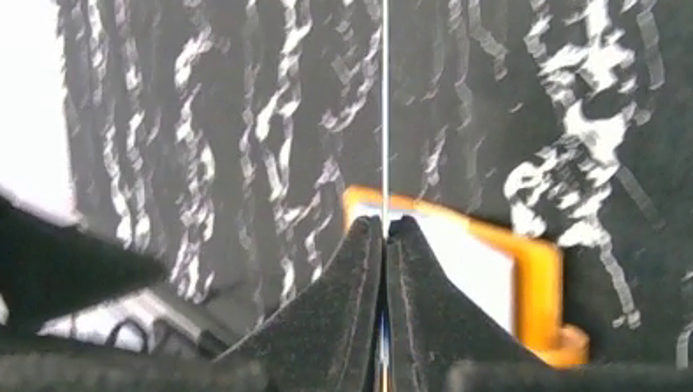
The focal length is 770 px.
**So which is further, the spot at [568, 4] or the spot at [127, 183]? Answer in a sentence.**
The farther one is the spot at [127, 183].

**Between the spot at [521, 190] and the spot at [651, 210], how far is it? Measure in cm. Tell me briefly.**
6.8 cm

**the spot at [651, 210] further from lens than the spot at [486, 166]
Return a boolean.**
false

